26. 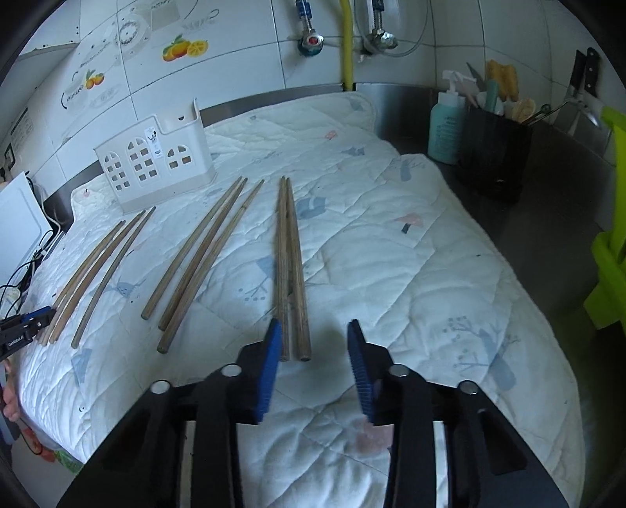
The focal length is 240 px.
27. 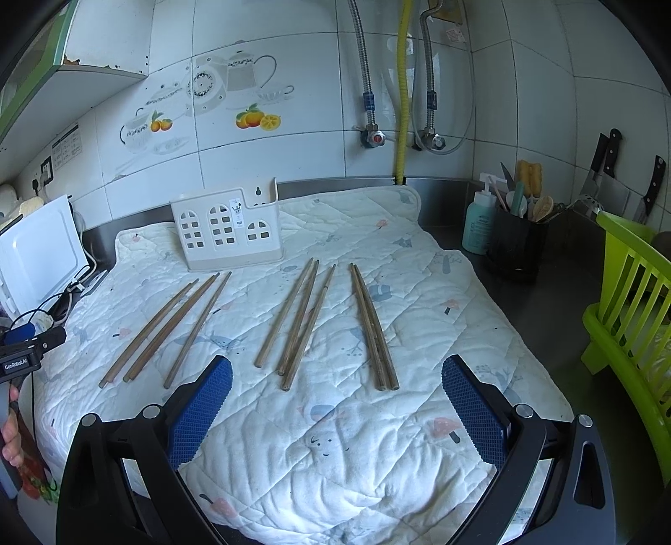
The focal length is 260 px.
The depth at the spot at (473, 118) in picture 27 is 47.1 centimetres.
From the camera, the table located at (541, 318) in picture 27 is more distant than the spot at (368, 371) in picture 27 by 4.2 centimetres.
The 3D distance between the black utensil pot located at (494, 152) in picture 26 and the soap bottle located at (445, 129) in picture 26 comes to 10.1 centimetres.
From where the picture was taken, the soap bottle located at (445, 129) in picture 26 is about 29.1 centimetres away.
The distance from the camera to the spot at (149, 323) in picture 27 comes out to 31.2 centimetres.
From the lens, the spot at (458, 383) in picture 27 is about 8.8 centimetres away.
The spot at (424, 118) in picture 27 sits 46.7 centimetres from the camera.
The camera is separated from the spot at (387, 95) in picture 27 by 44.9 centimetres.
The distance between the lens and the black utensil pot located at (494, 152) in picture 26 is 22.0 centimetres.
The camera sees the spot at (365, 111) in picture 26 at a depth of 39.2 centimetres.
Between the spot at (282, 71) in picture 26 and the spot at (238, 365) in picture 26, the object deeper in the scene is the spot at (282, 71) in picture 26.
